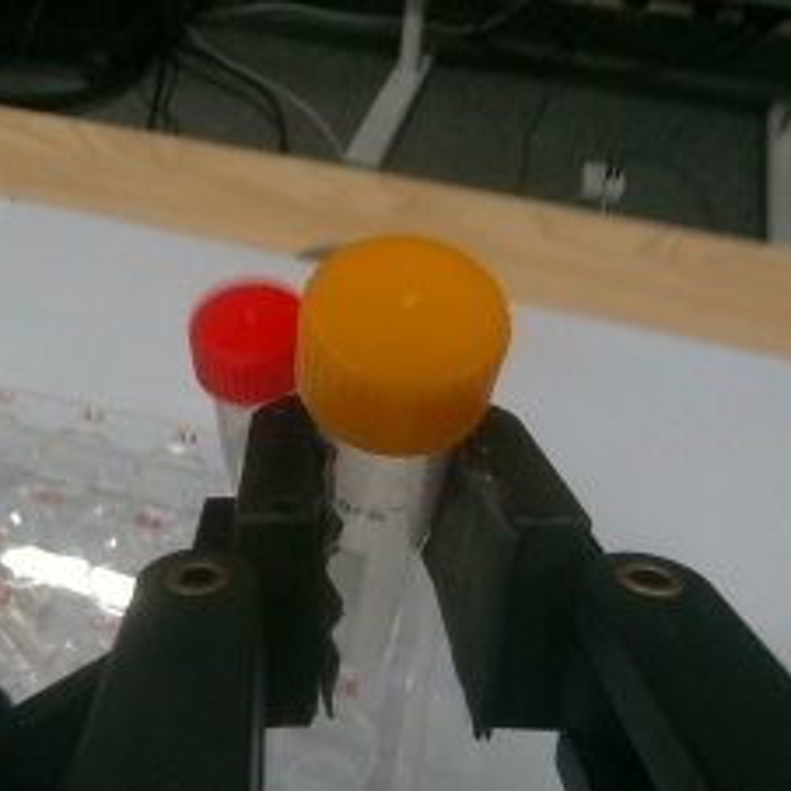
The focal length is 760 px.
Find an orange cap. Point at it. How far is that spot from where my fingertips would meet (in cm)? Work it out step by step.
Where the fingertips would meet: at (363, 463), depth ~ 11.2 cm
Orange cap: at (404, 313), depth ~ 6.4 cm
Forward = object depth - fingertip depth = 6.4 - 11.2 = -4.8 cm
Right of the fingertips ~ 0.0 cm
Down from the fingertips ~ -1.5 cm
Straight-line distance = sqrt(forward**2 + right**2 + down**2) = sqrt((-4.8)**2 + 0.0**2 + (-1.5)**2) = 5.0 cm
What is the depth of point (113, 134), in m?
0.42
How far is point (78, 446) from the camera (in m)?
0.18
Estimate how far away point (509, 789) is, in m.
0.20
